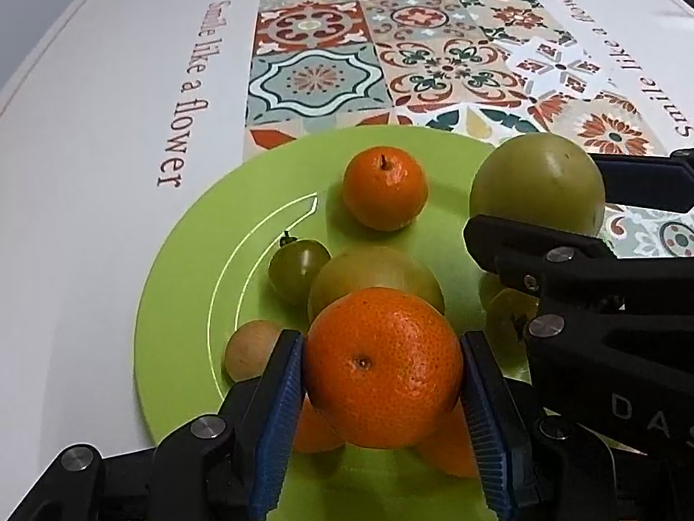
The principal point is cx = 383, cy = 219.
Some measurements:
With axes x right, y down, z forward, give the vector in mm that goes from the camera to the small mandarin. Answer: 2, -17, 203
